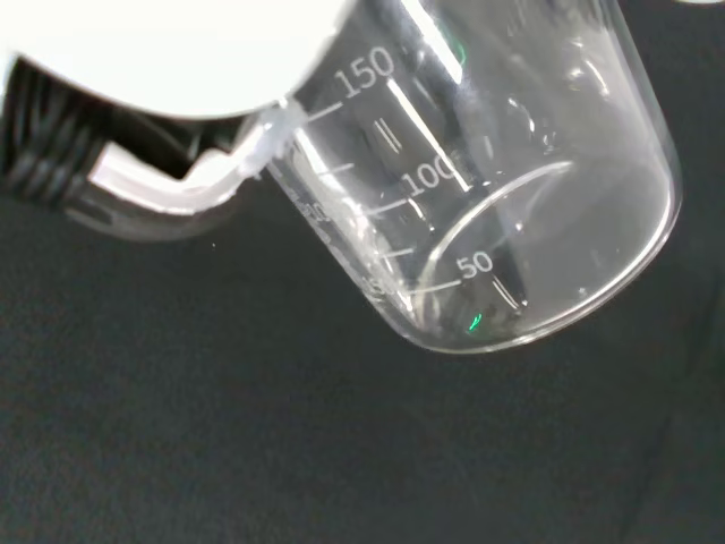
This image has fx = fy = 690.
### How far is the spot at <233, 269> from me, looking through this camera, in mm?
The depth is 245 mm.

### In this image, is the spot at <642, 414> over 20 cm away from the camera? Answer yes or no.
yes

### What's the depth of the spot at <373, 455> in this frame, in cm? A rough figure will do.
Close to 26 cm.

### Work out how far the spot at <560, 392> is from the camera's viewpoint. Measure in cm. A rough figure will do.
About 28 cm from the camera.

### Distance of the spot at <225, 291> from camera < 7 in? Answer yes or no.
no

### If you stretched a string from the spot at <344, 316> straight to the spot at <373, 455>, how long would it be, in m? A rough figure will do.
Best guess: 0.05 m.

